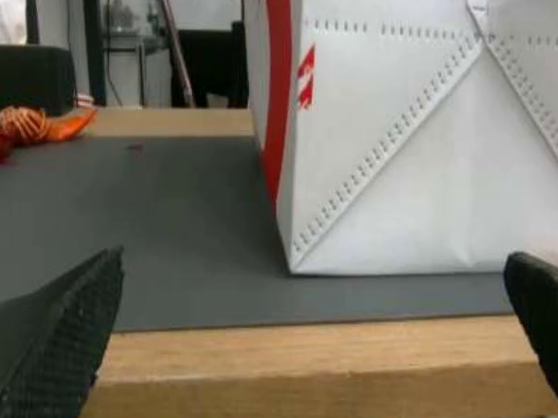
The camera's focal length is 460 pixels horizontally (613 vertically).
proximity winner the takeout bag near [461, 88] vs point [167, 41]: The takeout bag near [461, 88].
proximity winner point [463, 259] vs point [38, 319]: Point [38, 319].
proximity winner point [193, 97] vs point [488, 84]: Point [488, 84].
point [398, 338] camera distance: 19.8cm.
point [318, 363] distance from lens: 18.3cm.
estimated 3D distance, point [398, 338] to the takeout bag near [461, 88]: 10.0cm.
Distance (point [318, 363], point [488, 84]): 13.7cm.
